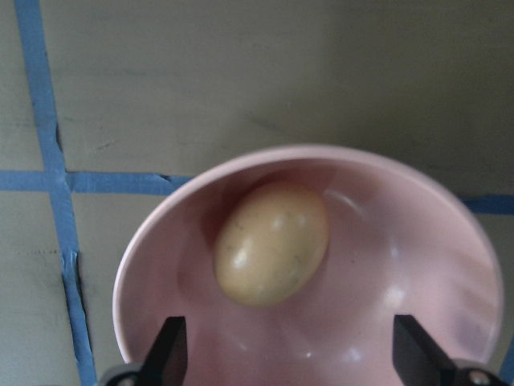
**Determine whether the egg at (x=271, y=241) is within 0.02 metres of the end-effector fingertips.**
No.

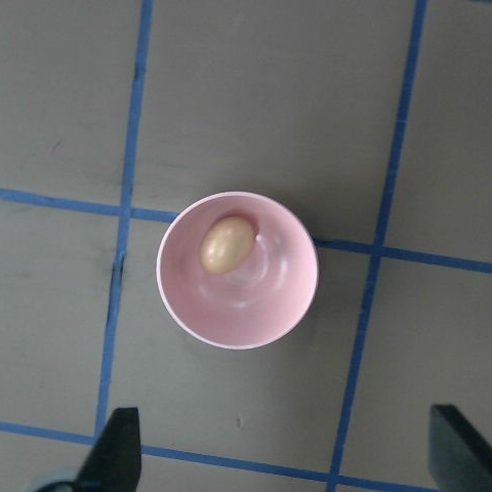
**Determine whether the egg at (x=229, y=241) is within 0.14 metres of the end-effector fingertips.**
No.

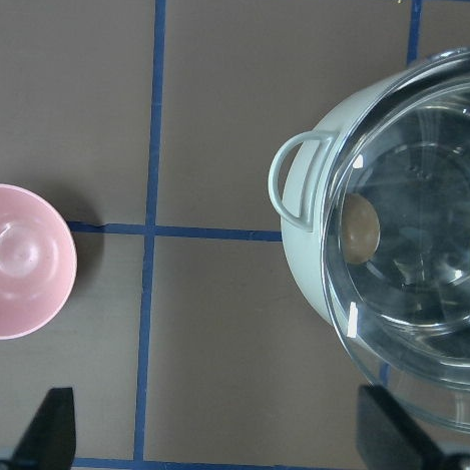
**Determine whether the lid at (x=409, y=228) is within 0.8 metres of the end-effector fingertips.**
Yes.

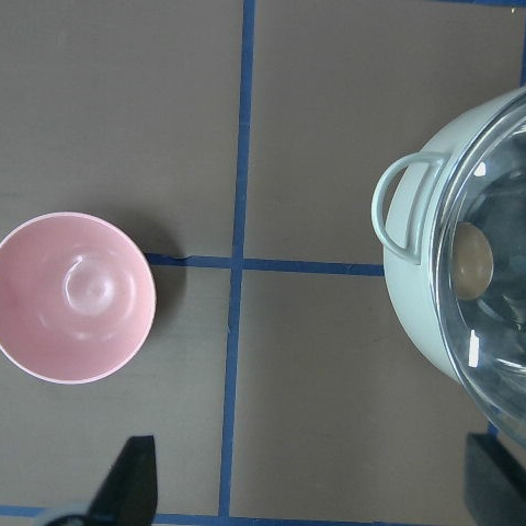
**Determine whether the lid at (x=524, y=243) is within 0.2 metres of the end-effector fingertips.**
No.

